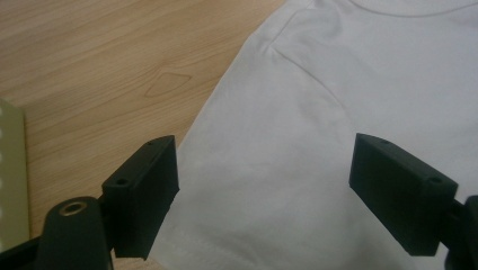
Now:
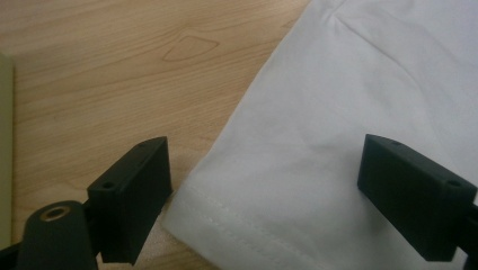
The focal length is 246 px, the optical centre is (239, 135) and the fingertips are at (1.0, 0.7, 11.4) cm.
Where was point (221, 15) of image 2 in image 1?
[192, 51]
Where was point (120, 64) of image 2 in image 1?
[110, 104]
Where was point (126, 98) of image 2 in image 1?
[117, 132]
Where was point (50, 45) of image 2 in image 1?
[52, 93]
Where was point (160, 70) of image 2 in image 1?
[143, 105]
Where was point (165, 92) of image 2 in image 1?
[148, 124]
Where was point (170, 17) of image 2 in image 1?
[150, 58]
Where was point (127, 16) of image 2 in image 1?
[114, 60]
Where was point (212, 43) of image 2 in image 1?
[185, 77]
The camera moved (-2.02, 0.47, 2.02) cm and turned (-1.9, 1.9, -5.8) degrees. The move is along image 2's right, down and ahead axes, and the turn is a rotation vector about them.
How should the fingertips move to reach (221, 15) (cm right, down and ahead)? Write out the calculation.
Match in image 1: (192, 51)
Lens distortion: small
Corrected for the turn = (192, 51) rotated by (1.9, -1.9, 5.8) degrees = (192, 36)
Shift in x = 192 - 221 = -29 px
Pixels from centre = 192 - 239 = -47 px
Depth = (focal length * move right - pixels from centre * move ahead) / shift = (246 * (-2.02) - (-47) * 2.02) / (-29) = (-496.92 - (-94.94)) / (-29) = -401.98 / (-29) = 13.9 cm
Right of the camera = (x - centre x) * depth / focal length = (221 - 239) * 13.9 / 246 = -1.0 cm
Down from the camera = (y - centre y) * depth / focal length = (15 - 135) * 13.9 / 246 = -6.8 cm
Offset = (right, down, depth) - fingertips = (-1.0, -6.8, 13.9) - (1.0, 0.7, 11.4) = (-2.0, -7.5, 2.5) cm
Would the fingertips close on that exact spot? no
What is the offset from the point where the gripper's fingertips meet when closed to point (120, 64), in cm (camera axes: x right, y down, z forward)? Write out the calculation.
Match in image 1: (110, 104)
Lens distortion: small
Corrected for the turn = (110, 104) rotated by (1.9, -1.9, 5.8) degrees = (103, 81)
Shift in x = 103 - 120 = -17 px
Pixels from centre = 103 - 239 = -136 px
Depth = (focal length * move right - pixels from centre * move ahead) / shift = (246 * (-2.02) - (-136) * 2.02) / (-17) = (-496.92 - (-274.72)) / (-17) = -222.2 / (-17) = 13.1 cm
Right of the camera = (x - centre x) * depth / focal length = (120 - 239) * 13.1 / 246 = -6.3 cm
Down from the camera = (y - centre y) * depth / focal length = (64 - 135) * 13.1 / 246 = -3.8 cm
Offset = (right, down, depth) - fingertips = (-6.3, -3.8, 13.1) - (1.0, 0.7, 11.4) = (-7.3, -4.5, 1.7) cm
Would the fingertips close on that exact spot? no
